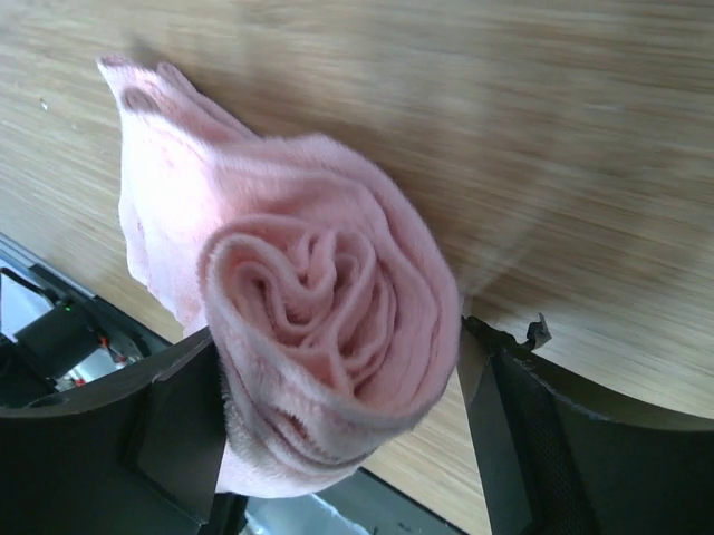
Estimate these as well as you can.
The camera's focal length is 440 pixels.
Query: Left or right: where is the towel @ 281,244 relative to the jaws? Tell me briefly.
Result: I'm going with left.
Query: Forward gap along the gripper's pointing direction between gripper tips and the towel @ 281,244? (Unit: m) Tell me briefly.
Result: Around 0.007 m to go.
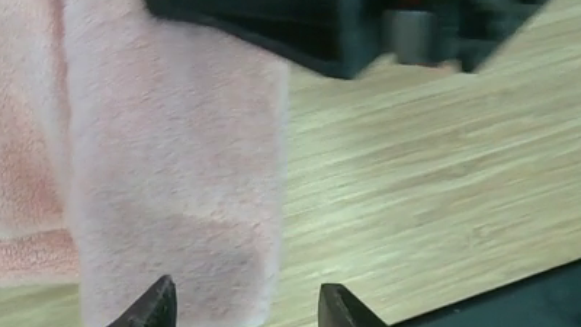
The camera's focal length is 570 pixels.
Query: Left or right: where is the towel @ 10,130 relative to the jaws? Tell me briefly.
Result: I'm going with left.
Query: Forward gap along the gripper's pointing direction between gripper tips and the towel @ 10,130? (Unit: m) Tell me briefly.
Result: Around 0.081 m to go.
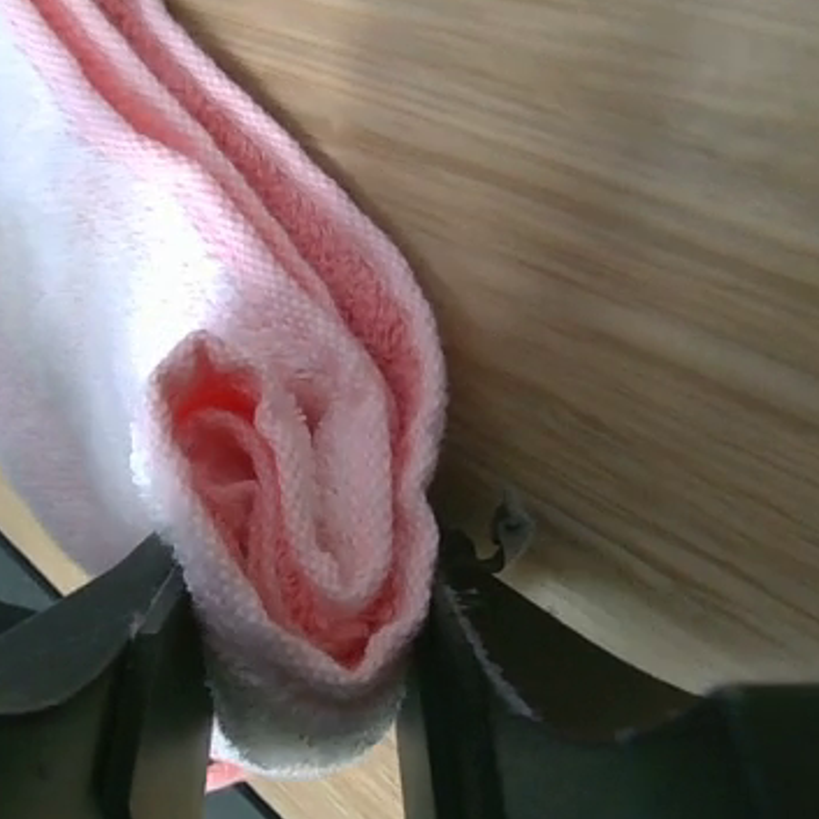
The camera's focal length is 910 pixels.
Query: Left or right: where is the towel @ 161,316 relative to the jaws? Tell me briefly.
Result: I'm going with left.
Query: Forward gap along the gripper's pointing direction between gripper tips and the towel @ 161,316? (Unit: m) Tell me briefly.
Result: Around 0.020 m to go.
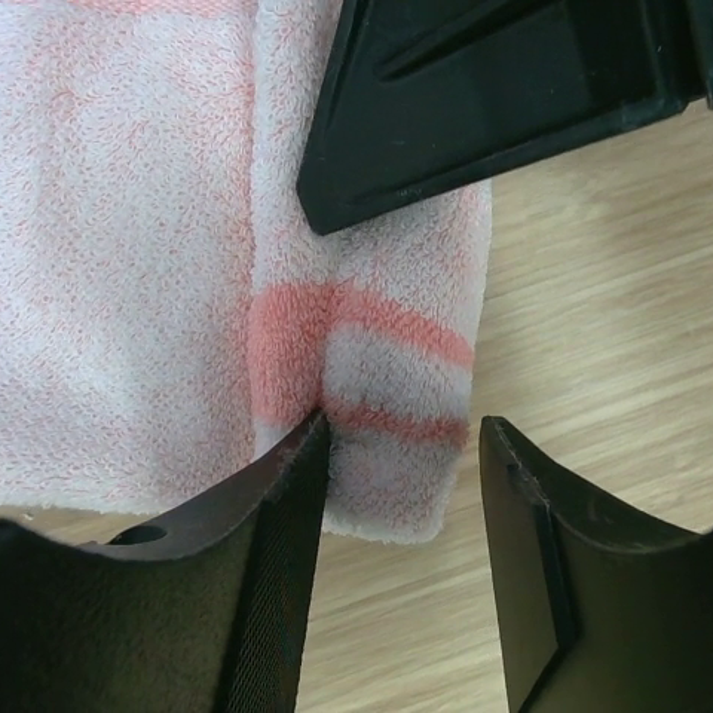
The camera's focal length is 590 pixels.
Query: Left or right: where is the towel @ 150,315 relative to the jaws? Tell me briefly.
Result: I'm going with left.
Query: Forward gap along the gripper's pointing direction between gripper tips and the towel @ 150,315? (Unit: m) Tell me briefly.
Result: Around 0.017 m to go.
